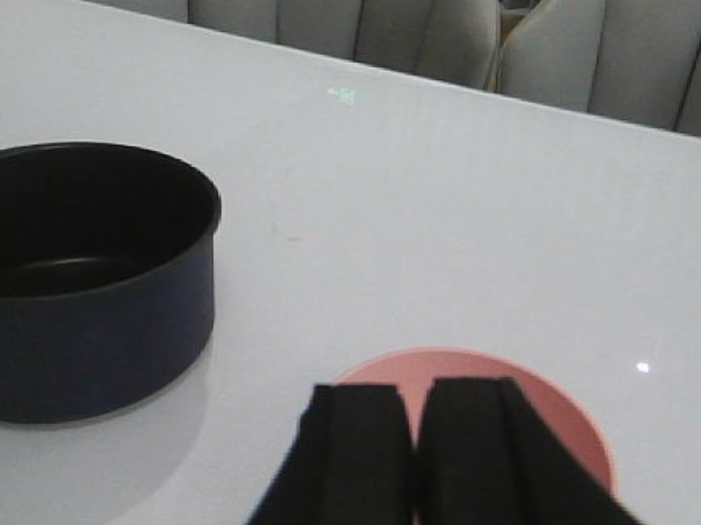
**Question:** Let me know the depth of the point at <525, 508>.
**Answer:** The camera is 3.4 inches from the point at <525, 508>.

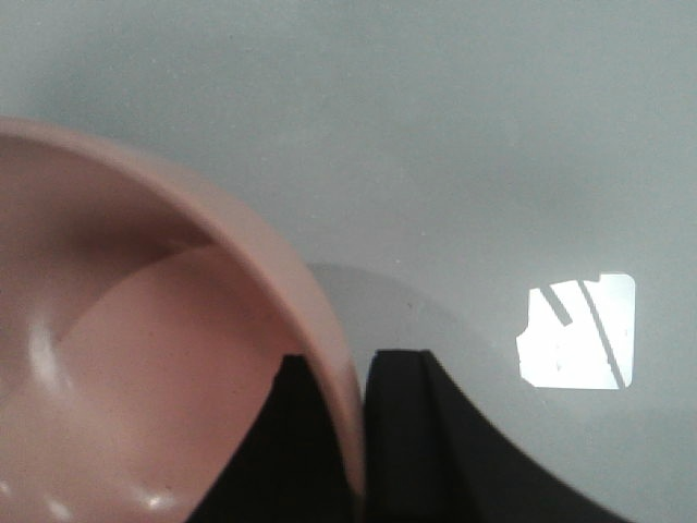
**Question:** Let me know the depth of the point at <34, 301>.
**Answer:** The camera is 6.0 inches from the point at <34, 301>.

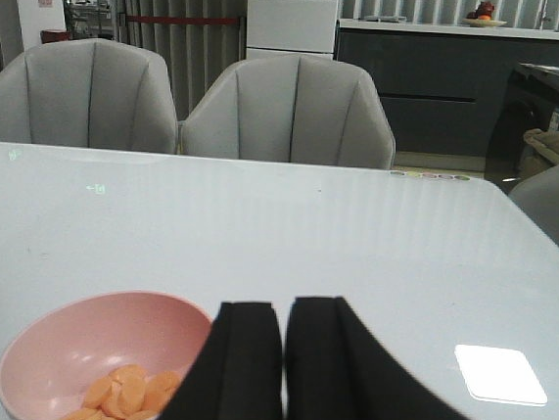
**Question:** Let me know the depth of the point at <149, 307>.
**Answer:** The camera is 15.0 inches from the point at <149, 307>.

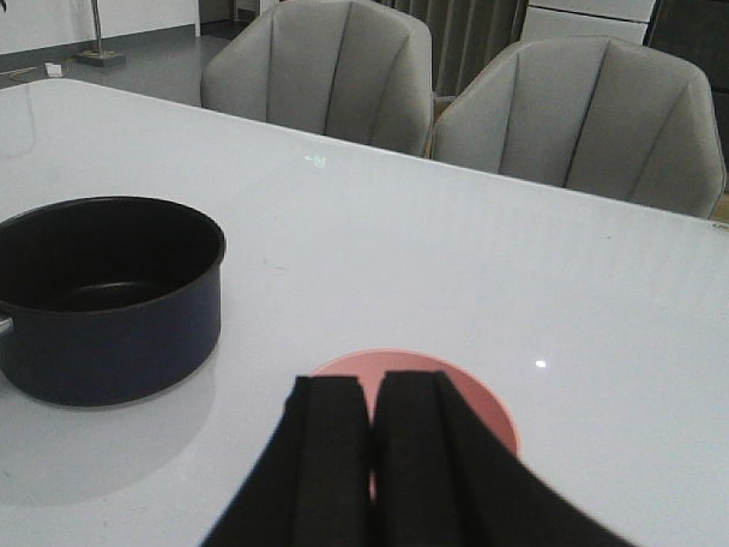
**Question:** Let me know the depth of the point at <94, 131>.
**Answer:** The camera is 34.1 inches from the point at <94, 131>.

